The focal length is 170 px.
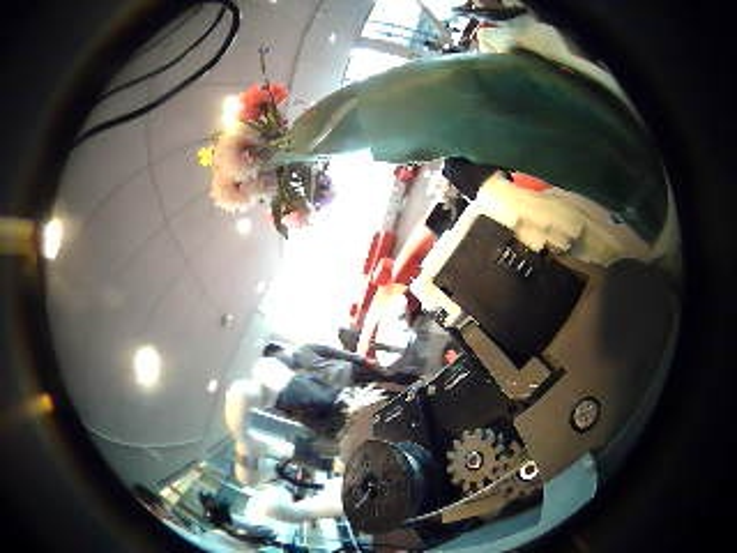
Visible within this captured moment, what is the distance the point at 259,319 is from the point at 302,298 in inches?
56.89

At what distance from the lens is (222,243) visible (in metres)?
2.030

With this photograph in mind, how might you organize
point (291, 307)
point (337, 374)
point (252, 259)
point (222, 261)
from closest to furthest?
point (337, 374) → point (222, 261) → point (252, 259) → point (291, 307)

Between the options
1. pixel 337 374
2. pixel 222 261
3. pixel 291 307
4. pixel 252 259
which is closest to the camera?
pixel 337 374

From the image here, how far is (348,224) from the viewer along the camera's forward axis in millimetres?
5203

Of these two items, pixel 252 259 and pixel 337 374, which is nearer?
pixel 337 374

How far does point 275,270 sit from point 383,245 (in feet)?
9.793

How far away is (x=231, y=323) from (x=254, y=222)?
6.111ft

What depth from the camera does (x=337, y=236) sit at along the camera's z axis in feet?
16.922

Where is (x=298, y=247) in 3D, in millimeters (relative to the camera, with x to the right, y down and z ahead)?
(-1933, -728, 4959)

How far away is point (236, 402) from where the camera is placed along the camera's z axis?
0.291 meters

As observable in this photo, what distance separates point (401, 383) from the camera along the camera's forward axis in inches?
64.15

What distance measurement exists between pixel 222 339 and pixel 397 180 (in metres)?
6.209

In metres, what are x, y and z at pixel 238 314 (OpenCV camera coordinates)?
(-2.330, 0.788, 2.763)

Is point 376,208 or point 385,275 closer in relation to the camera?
point 385,275

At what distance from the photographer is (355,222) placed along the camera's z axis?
5229 millimetres

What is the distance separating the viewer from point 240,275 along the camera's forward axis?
2.684m

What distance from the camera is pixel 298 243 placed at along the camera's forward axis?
496.8cm

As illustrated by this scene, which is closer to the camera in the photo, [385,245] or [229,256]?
[229,256]

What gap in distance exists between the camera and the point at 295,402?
291 millimetres

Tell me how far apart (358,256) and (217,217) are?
3854mm

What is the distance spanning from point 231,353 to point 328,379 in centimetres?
263.9

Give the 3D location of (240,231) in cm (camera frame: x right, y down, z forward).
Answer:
(-197.7, -65.5, 240.7)
